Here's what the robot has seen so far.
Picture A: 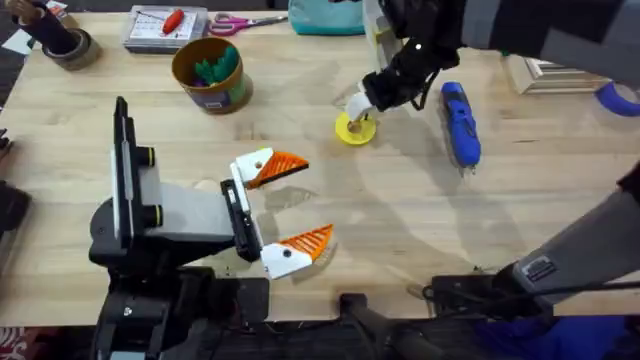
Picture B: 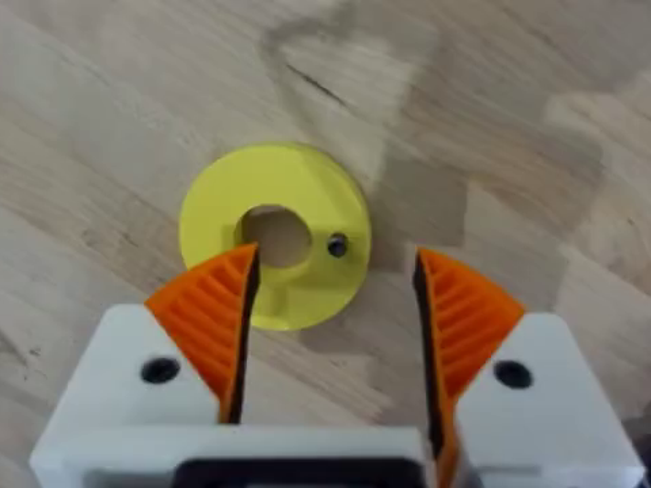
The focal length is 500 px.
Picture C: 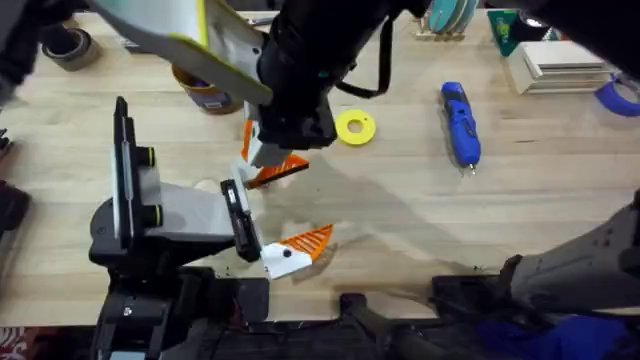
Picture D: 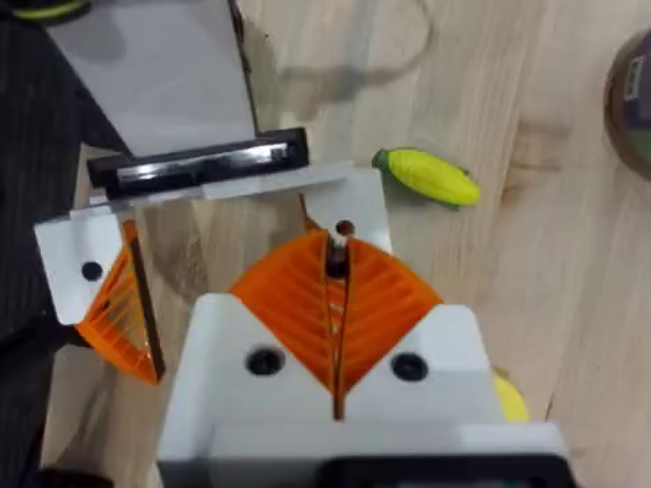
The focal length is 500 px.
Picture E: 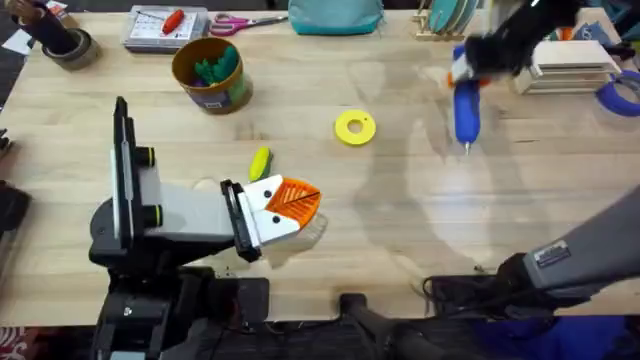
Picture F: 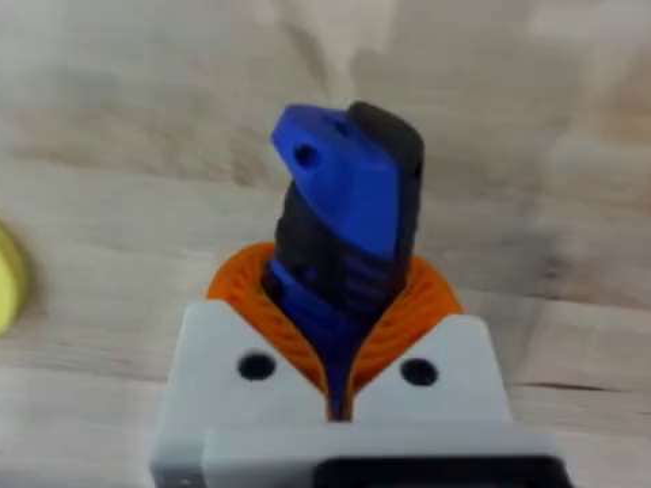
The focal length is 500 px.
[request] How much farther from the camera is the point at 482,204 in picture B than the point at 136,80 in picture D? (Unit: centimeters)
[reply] 4 centimeters
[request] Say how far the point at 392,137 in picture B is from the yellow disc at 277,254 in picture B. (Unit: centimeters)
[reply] 8 centimeters
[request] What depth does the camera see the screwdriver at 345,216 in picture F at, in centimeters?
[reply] 15 centimeters
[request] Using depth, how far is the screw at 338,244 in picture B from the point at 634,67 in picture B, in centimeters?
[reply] 14 centimeters
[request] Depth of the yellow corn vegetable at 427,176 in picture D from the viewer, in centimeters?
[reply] 40 centimeters
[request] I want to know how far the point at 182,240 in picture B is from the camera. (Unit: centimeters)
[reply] 23 centimeters
